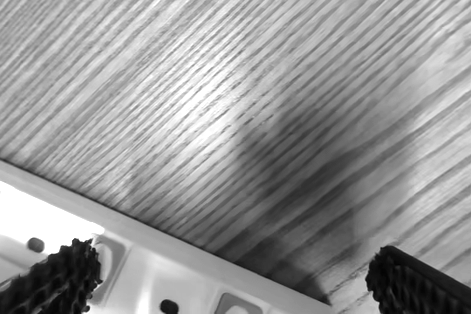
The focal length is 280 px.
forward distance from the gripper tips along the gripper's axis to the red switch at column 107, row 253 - 7 millimeters
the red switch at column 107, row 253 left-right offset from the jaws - Left: 48 millimeters
